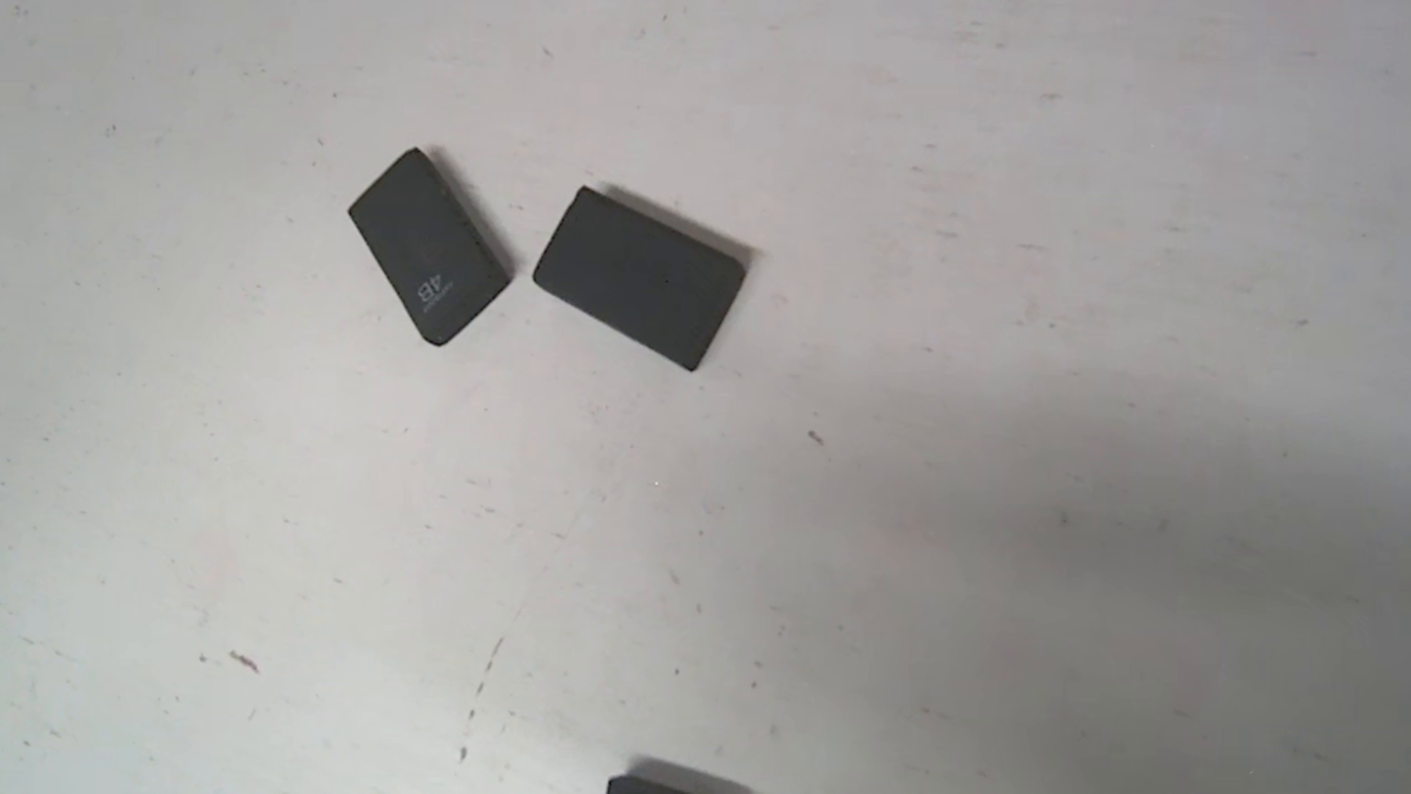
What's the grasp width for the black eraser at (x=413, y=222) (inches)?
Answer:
1
